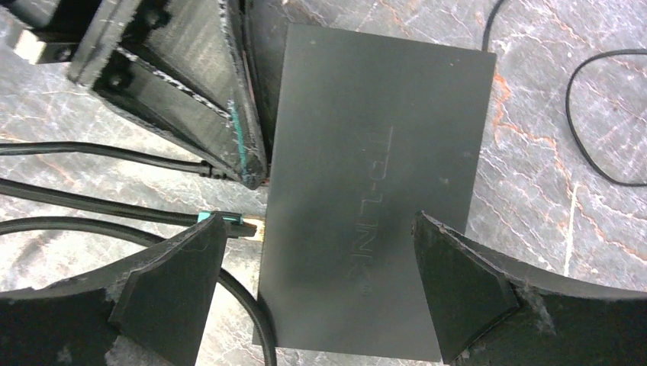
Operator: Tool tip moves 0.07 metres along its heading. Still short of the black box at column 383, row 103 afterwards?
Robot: No
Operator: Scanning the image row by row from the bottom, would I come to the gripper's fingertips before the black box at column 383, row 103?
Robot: Yes
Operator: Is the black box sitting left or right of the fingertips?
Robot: right
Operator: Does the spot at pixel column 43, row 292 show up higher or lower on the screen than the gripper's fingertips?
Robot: Lower
